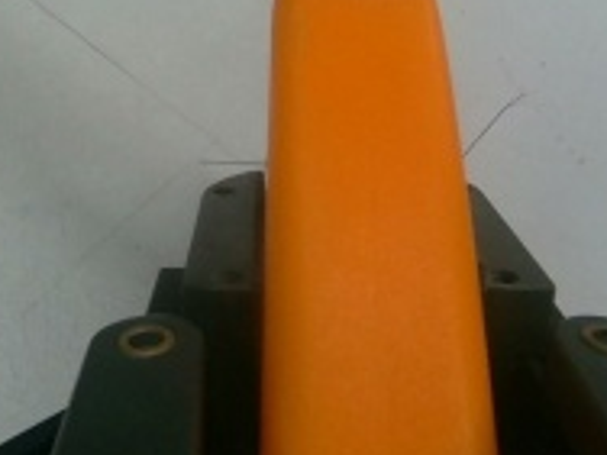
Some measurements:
**Work out how far the handle seen at (369, 224) is from the camera's viewpoint. Answer in cm. Number only.**
7.8

**Where along the depth axis is the point at (8, 30), counting from the camera? Answer in cm. Number only.**
19.9

**Is the point at (327, 72) nearer to the camera than the point at (598, 311), or the other way round?**
point at (327, 72)

**What's the distance from my viewpoint to the point at (130, 359)? Answer in cm. Number only.**
6.9

**Please report the distance between the lens and the point at (356, 395). Answer in cm. Number only.**
7.0

**How far into the scene is the point at (505, 372), counting from the camera? Answer in cm. Number only.**
8.0

**depth from camera for the point at (301, 427)
Answer in cm. Number only.**
6.9

